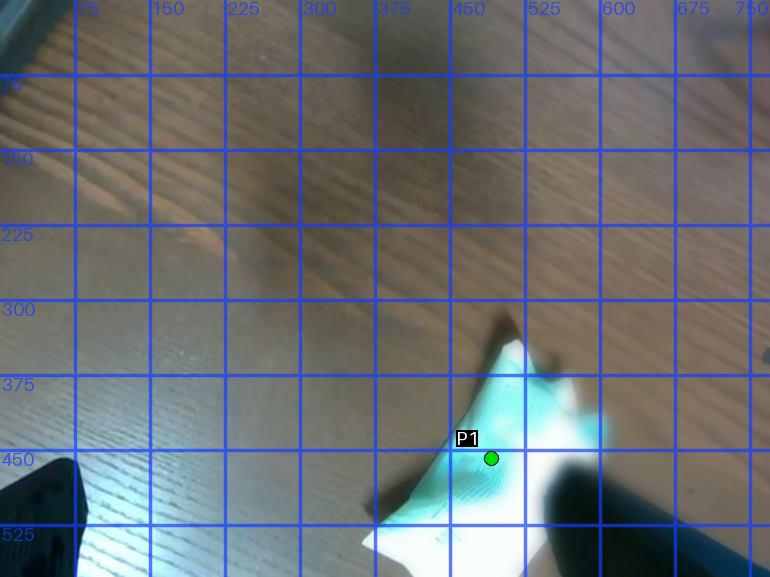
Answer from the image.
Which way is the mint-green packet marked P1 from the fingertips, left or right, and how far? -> right: 90 millimetres
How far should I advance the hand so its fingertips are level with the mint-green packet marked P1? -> approx. 137 millimetres
